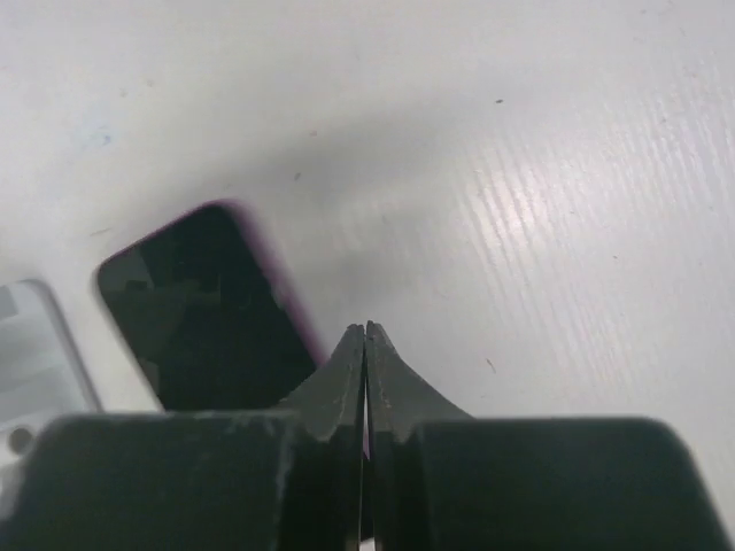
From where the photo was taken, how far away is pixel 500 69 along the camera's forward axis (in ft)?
0.500

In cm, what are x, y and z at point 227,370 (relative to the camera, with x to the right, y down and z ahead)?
(-5.6, 3.5, 17.9)

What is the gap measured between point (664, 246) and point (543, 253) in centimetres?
4.1

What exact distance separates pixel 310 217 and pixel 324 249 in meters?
0.013

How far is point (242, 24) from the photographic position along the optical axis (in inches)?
6.31

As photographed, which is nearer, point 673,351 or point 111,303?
point 673,351

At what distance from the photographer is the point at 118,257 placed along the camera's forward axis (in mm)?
179

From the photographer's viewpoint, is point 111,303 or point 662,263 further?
point 111,303

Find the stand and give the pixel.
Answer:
(32, 357)

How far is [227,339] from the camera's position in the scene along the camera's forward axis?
0.581 feet

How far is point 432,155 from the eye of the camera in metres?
0.160

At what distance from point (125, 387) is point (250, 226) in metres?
0.089

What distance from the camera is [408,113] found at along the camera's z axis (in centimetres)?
15.8

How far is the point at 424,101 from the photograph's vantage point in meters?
0.157

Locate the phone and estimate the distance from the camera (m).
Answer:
(207, 308), 0.176 m

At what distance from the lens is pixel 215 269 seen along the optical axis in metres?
0.173

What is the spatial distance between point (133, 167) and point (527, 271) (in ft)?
0.508

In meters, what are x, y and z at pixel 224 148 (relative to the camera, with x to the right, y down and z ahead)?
(-0.054, -0.050, 0.168)

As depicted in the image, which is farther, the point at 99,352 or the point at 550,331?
the point at 99,352
